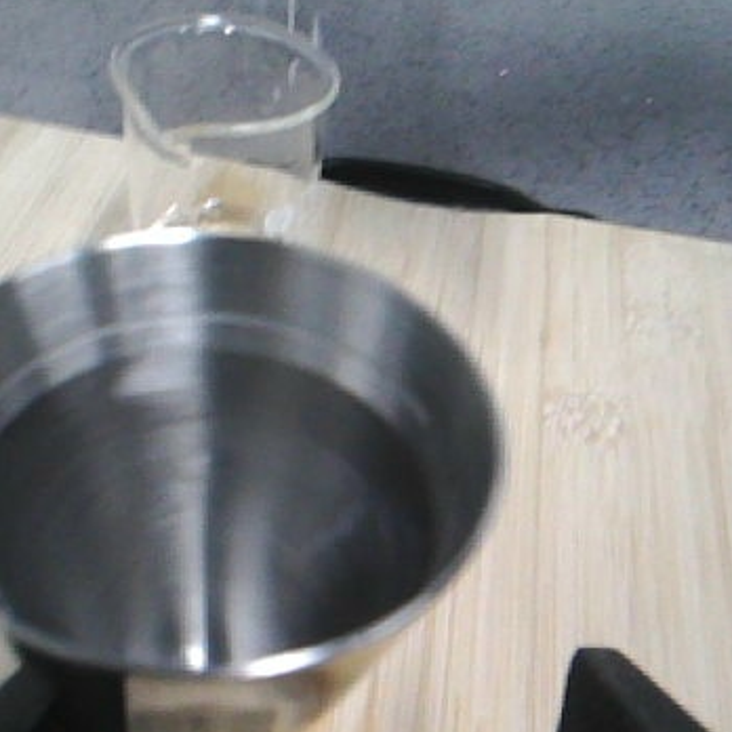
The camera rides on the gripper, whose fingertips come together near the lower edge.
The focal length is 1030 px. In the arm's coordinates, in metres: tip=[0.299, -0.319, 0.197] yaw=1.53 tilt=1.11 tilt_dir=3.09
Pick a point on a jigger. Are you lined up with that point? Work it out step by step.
Jigger: at (196, 461)
Going straight down, the gripper lands at: (332, 715)
Gap right in the image ≈ -0.016 m
Gap up in the image ≈ 0.014 m
Image right, in the arm's axes = (cos(yaw), sin(yaw)) = (cos(1.53), sin(1.53)) = (0.041, 0.999)
Image up, in the arm's axes = (-sin(yaw), cos(yaw)) = (-0.999, 0.041)
Move = gap right · image right + gap up · image up = -0.016 · (0.041, 0.999) + 0.014 · (-0.999, 0.041) = (-0.015, -0.015) m
New position = tip + move = (0.299, -0.319) + (-0.015, -0.015) = (0.284, -0.334) m
Length of the move = √((-0.015)² + (-0.015)²) = 0.021 m
Lined up (within 0.02 m)? 0.021 ≥ 0.02, so no
